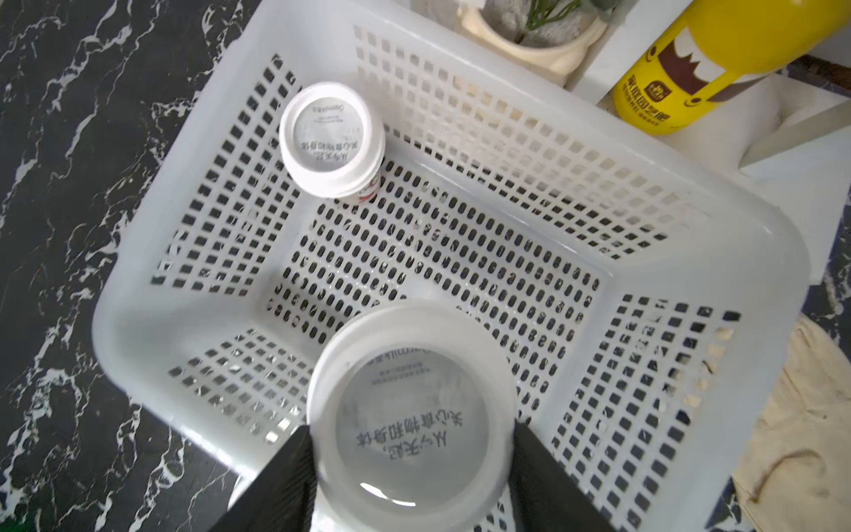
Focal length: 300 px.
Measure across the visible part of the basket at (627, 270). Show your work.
Physical span: about 35.5 cm
Edges: (164, 162), (740, 449)
Span in the image = sqrt((740 - 164)^2 + (449 - 162)^2) = 644 px
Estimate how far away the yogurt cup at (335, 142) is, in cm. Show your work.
Physical span: about 6.9 cm
Edges: (279, 134), (384, 149)
Span in the image = sqrt((384 - 279)^2 + (149 - 134)^2) = 106 px
Distance from the camera = focal length * physical span / span in the image = 300 * 6.9 / 106 = 19.5 cm
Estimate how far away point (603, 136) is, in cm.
17.0
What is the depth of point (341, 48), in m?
0.209
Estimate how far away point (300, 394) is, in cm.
22.3
